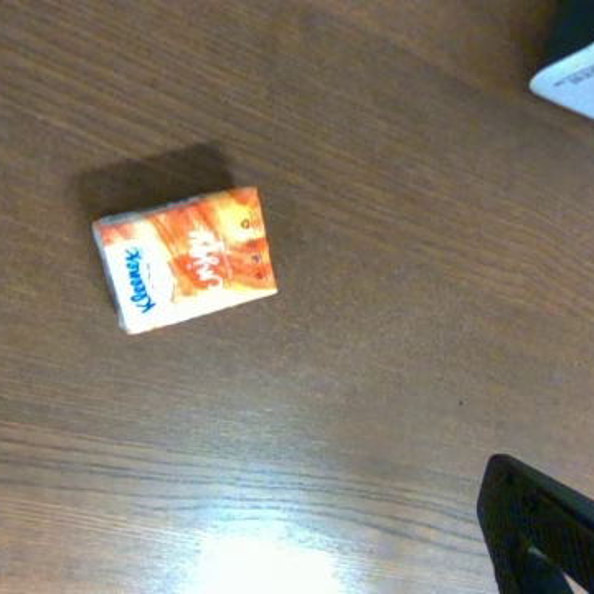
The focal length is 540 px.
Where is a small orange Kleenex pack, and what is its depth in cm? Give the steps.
Position in the image: (183, 249)
Endpoints: (109, 277), (267, 242)
Span in the image = √((267 − 109)² + (277 − 242)²) = 162 px
Physical span ≈ 7.4 cm
Depth = focal length × physical span ÷ span in the image = 540 × 7.4 ÷ 162 = 24.7 cm
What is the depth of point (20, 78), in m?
0.238
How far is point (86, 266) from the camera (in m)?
0.259
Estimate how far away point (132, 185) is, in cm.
25.9
